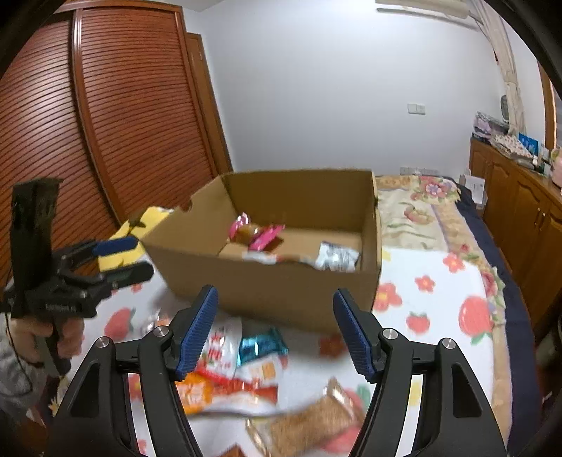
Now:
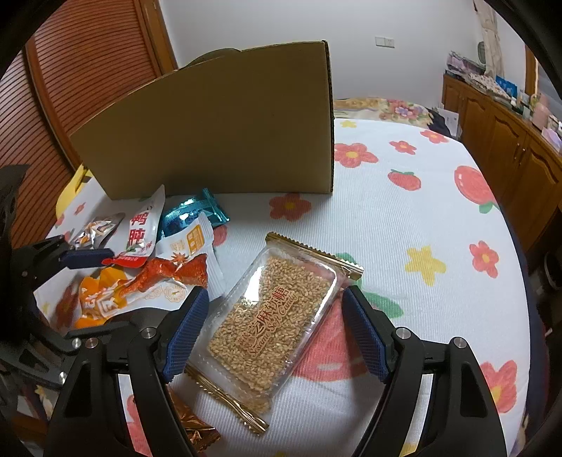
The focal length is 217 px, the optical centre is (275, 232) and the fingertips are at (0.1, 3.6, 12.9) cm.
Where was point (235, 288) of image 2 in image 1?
[295, 407]
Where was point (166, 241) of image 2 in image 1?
[246, 367]
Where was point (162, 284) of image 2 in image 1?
[243, 396]
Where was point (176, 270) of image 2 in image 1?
[255, 389]
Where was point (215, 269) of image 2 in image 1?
[282, 393]
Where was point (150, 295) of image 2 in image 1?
[234, 401]
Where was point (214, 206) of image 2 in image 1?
[279, 342]
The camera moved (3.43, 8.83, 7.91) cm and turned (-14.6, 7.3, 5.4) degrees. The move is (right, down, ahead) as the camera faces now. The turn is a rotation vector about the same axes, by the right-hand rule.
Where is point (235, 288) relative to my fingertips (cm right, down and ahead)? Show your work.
Match in image 1: (295, 407)
Lens distortion: too large to triangulate
Estimated depth ≈ 11.7 cm
Right of the camera = (x - centre x) × depth / focal length = (235 - 275) × 11.7 / 217 = -2.2 cm
Down from the camera = (y - centre y) × depth / focal length = (288 - 232) × 11.7 / 217 = 3.0 cm
Offset = (right, down, depth) - fingertips = (-2.2, 3.0, 11.7) - (0.1, 3.6, 12.9) = (-2.3, -0.6, -1.2) cm
If I closed now, would that point be between the fingertips? maybe
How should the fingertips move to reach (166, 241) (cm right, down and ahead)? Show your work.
Match in image 1: (246, 367)
Lens distortion: too large to triangulate
Estimated depth ≈ 15.2 cm
Right of the camera ≈ -8.4 cm
Down from the camera ≈ 0.7 cm
Offset = (right, down, depth) - fingertips = (-8.4, 0.7, 15.2) - (0.1, 3.6, 12.9) = (-8.5, -2.9, 2.3) cm
If I closed now, would that point be between the fingertips? no
